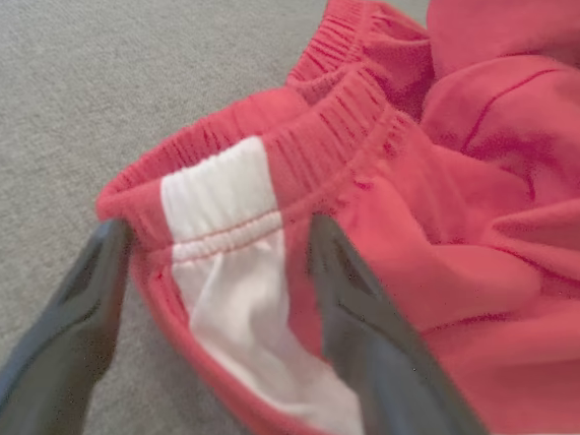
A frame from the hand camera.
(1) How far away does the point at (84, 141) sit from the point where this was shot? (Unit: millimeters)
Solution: approximately 143 millimeters
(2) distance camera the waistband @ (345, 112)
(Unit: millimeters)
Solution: approximately 128 millimeters
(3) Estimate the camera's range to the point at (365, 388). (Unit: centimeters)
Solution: approximately 7.9 centimeters
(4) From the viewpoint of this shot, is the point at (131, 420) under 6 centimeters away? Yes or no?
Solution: no
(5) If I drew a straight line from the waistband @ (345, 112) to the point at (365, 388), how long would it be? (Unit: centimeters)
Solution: approximately 7.2 centimeters
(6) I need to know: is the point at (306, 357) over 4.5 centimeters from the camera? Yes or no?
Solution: yes
